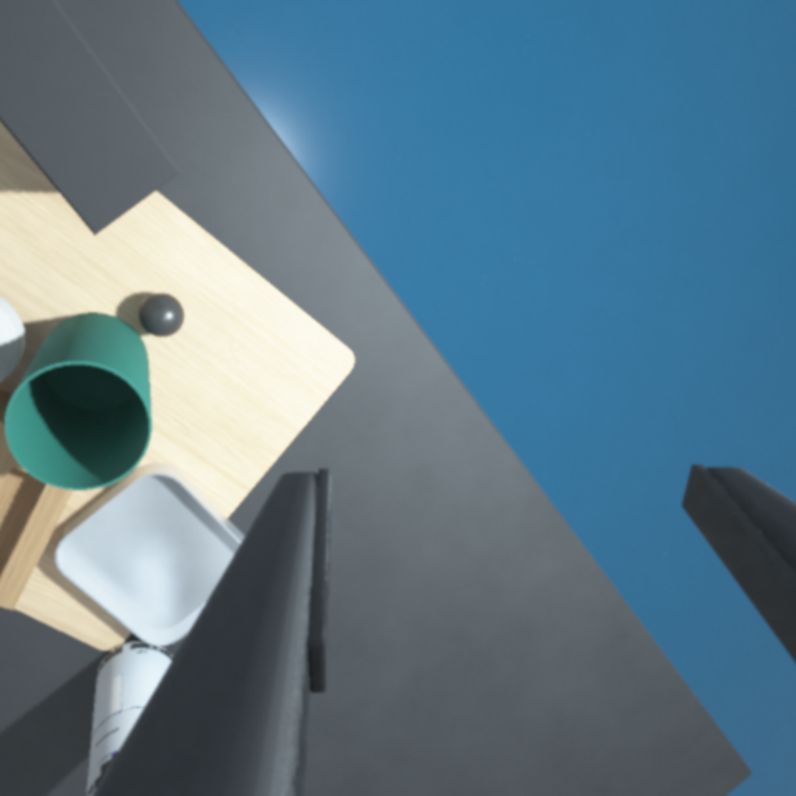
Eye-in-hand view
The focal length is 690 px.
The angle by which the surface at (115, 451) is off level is 90 deg.
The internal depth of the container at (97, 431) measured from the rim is 107 mm.
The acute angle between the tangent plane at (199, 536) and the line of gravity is 90 deg.
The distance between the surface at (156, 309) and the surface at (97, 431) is 77 mm.
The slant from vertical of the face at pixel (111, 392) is 90 deg.
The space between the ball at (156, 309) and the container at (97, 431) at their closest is 6 mm.
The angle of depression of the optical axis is 63 deg.
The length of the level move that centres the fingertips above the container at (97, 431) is 114 mm.
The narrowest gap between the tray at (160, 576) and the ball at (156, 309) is 86 mm.
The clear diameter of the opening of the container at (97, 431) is 61 mm.
